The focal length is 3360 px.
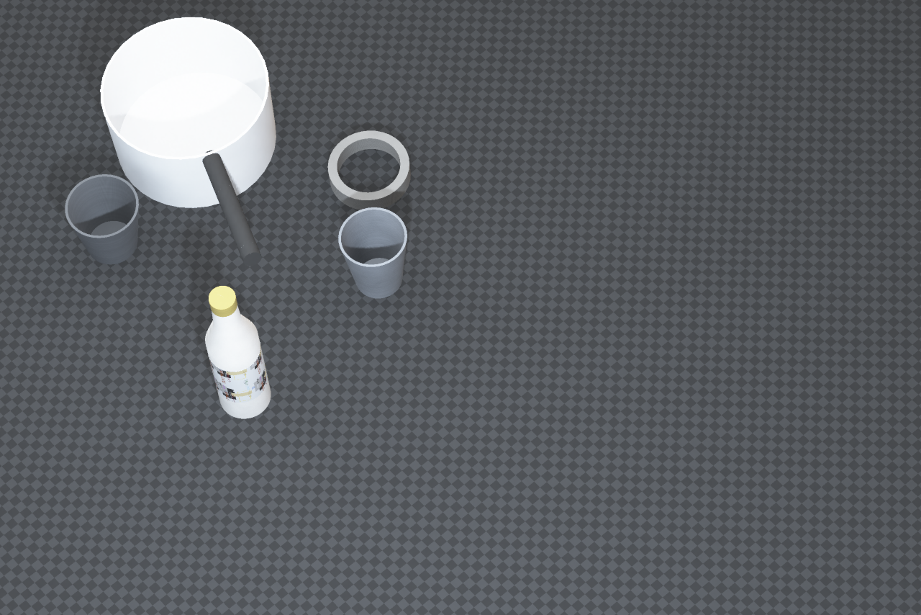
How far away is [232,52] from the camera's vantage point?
159.57 inches

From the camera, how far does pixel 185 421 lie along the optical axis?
388.1 cm

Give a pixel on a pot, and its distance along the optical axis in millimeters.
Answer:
(192, 117), 4080 millimeters

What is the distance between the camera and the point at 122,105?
13.344ft

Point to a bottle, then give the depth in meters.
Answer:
(236, 357), 3.755 meters

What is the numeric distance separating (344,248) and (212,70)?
350mm

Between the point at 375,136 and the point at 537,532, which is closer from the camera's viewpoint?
the point at 537,532

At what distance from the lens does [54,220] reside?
4024 millimetres

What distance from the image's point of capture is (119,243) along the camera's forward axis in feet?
12.927

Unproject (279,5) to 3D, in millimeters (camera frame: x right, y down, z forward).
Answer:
(-224, -374, 4159)

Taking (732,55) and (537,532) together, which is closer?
(537,532)

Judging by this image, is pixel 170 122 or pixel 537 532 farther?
pixel 170 122

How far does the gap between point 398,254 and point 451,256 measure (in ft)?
0.398

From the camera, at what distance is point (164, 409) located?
3890mm

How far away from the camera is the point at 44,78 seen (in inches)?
162.39

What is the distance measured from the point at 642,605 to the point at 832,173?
1.985 feet

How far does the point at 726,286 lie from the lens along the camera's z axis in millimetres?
3929

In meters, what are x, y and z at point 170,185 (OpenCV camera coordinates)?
(-0.343, -0.144, 3.979)

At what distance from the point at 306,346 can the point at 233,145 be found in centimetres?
25.0
